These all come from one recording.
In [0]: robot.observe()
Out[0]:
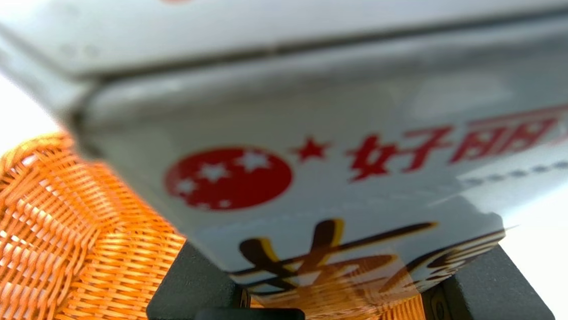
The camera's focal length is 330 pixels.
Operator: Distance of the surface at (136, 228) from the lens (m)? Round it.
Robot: 0.29 m
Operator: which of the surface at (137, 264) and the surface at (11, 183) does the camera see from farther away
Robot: the surface at (137, 264)
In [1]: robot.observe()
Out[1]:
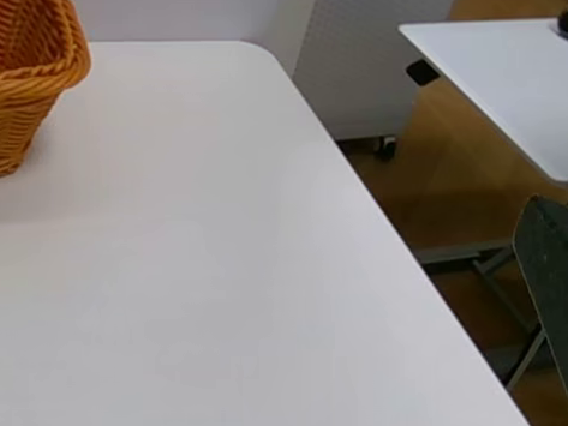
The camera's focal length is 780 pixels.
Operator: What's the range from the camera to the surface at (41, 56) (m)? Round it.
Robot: 0.47 m
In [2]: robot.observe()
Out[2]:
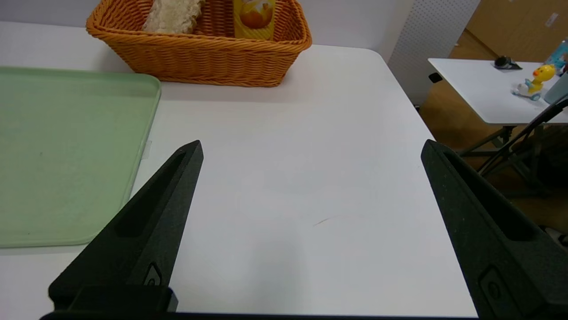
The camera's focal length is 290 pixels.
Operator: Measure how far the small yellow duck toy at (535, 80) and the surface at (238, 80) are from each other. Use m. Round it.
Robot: 1.15 m
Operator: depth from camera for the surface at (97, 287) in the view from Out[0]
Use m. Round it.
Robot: 0.26 m
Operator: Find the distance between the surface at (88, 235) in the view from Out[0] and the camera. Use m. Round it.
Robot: 0.27 m
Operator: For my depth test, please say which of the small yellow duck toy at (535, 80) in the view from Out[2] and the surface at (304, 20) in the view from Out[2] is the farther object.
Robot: the small yellow duck toy at (535, 80) in the view from Out[2]
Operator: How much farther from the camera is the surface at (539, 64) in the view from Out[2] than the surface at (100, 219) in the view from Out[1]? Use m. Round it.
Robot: 0.82 m
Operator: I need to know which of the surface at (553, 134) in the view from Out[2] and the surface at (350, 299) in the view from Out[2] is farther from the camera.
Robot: the surface at (553, 134) in the view from Out[2]
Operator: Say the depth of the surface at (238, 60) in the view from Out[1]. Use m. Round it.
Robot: 0.64 m
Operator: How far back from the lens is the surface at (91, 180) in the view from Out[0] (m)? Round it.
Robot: 0.26 m
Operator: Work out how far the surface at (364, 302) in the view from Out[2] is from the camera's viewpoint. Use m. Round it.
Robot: 0.25 m
